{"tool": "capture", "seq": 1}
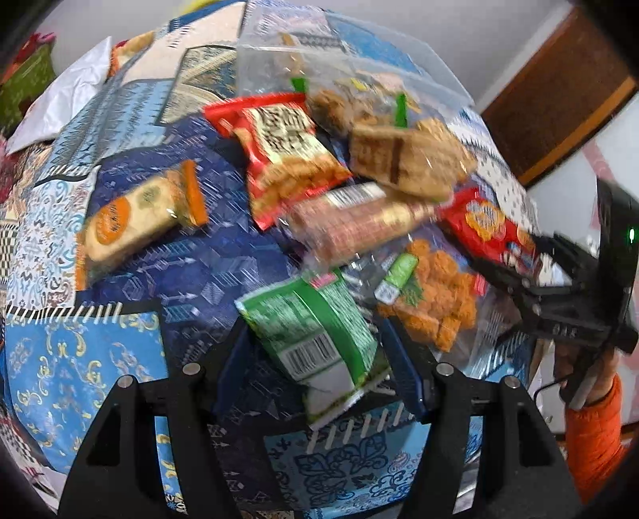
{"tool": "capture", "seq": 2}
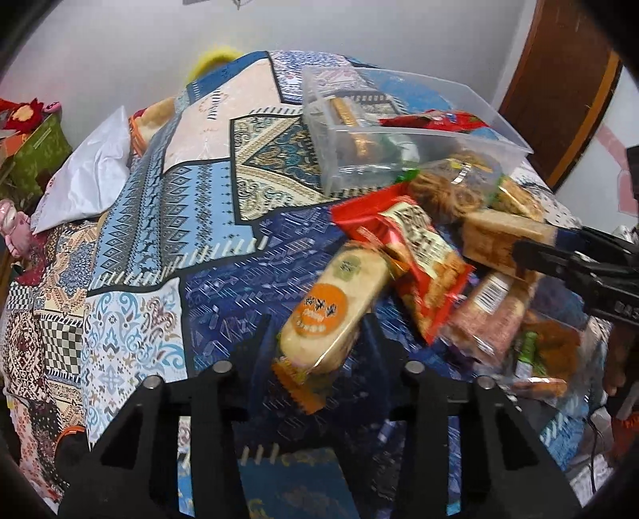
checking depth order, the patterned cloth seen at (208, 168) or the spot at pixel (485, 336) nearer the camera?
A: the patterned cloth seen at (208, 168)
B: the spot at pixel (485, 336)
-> B
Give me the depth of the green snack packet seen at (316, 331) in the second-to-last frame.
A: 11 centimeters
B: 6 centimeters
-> A
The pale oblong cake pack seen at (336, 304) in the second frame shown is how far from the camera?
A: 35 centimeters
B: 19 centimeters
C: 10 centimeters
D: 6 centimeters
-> C
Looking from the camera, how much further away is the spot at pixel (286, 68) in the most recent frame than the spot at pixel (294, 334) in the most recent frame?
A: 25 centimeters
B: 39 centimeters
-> A
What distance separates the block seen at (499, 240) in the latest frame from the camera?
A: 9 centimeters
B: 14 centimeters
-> B
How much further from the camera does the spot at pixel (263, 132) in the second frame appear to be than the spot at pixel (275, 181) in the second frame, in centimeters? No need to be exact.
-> 5 centimeters.
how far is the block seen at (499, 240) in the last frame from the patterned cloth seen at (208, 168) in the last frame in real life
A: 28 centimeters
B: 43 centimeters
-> A
